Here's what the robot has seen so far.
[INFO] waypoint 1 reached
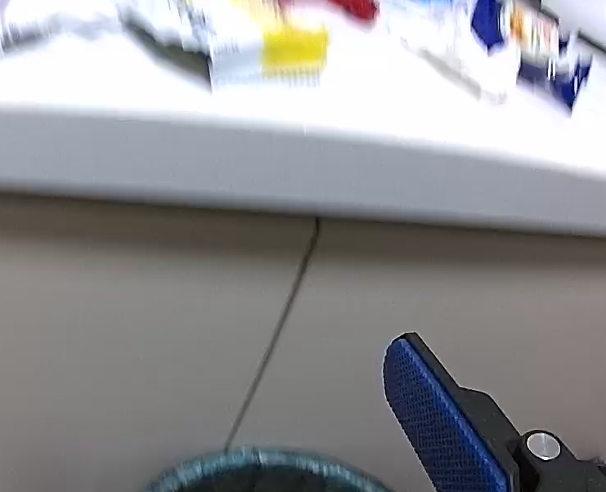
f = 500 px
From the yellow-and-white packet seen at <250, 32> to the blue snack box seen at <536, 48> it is 0.202 meters.
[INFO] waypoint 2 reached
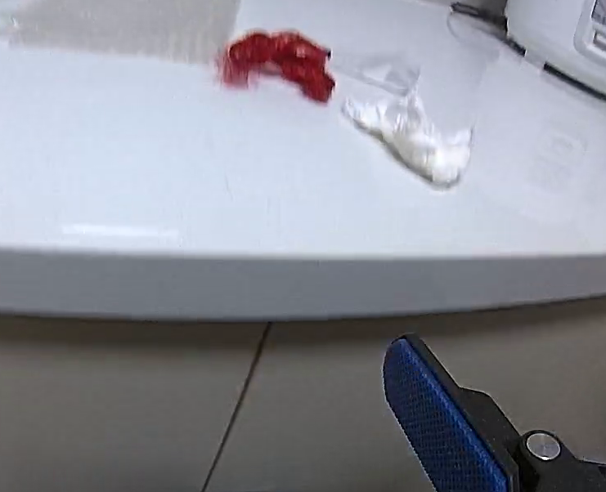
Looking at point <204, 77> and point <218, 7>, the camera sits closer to point <204, 77>.
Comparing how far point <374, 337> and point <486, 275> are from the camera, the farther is point <374, 337>.
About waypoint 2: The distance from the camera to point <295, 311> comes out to 0.219 meters.
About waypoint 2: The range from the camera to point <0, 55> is 0.271 meters.
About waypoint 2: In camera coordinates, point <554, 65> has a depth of 0.559 meters.
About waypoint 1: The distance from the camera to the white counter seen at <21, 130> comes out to 0.155 meters.
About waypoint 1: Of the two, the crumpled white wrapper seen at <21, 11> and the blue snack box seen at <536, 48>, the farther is the blue snack box.
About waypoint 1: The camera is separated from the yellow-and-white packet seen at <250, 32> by 0.177 meters.
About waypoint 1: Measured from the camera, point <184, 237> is 0.227 meters away.
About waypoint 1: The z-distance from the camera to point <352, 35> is 0.272 meters.
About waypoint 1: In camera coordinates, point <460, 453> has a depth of 0.082 meters.
